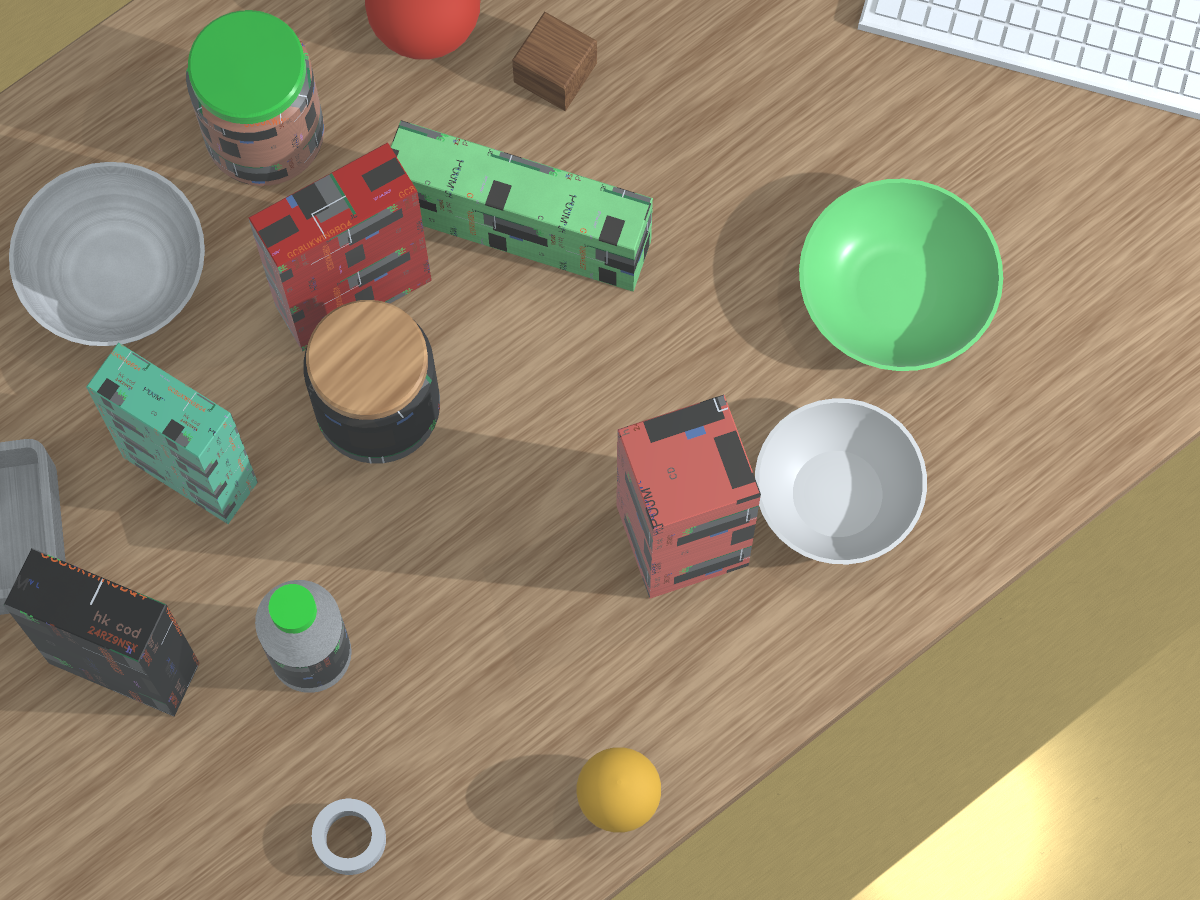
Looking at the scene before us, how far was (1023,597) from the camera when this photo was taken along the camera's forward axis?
2.96m

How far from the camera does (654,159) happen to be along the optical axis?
89.34 inches

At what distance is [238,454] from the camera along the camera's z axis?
83.30 inches

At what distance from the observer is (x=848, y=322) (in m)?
2.23

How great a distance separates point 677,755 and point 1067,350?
400 mm

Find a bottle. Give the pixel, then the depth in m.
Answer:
(303,636), 2.054 m

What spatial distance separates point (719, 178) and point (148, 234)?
16.10 inches

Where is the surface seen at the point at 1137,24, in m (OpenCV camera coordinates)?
(0.387, -0.307, 2.280)

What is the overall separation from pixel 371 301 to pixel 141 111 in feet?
0.92

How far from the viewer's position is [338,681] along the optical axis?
2162mm

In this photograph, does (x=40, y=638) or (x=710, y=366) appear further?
(x=710, y=366)

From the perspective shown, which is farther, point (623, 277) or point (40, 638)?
point (623, 277)

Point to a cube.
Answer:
(554, 61)

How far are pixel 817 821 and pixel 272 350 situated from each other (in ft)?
2.95

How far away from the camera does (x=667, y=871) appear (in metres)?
2.89

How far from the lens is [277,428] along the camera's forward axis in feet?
7.26

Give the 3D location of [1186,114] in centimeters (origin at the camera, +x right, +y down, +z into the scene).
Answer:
(42.1, -24.1, 227.3)

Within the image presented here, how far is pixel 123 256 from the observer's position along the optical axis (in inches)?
88.39
